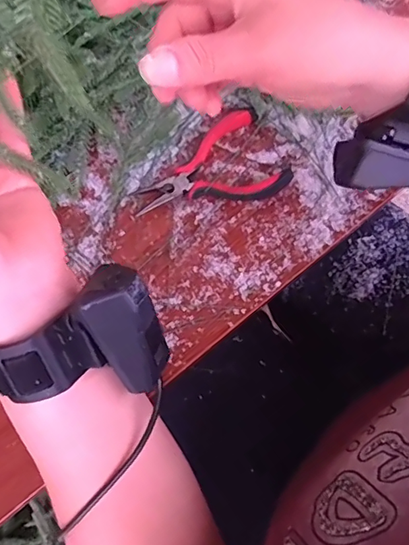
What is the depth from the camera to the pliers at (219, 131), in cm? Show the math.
Edge pixels: (133, 194), (255, 115)
Real span parallel to the image plane ≈ 11.9 cm
Span in the image = √((255 − 133)² + (194 − 115)²) = 145 px
Focal length ≈ 490 px
Distance from the camera = focal length × real span ÷ span in the image = 490 × 11.9 ÷ 145 = 40.2 cm
